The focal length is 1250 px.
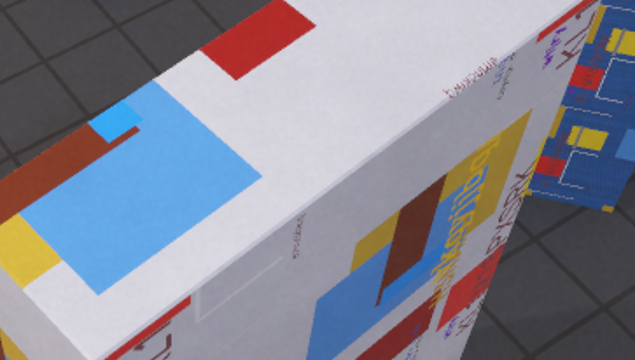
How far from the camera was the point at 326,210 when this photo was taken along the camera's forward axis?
0.312 meters

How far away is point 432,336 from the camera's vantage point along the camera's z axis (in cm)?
47.2

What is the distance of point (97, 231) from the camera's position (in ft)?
0.955

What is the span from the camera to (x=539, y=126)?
0.397 m

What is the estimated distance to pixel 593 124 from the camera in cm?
62.3

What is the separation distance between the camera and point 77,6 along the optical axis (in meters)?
0.728

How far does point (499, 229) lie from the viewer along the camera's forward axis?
1.451 feet

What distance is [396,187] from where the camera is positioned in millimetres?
339
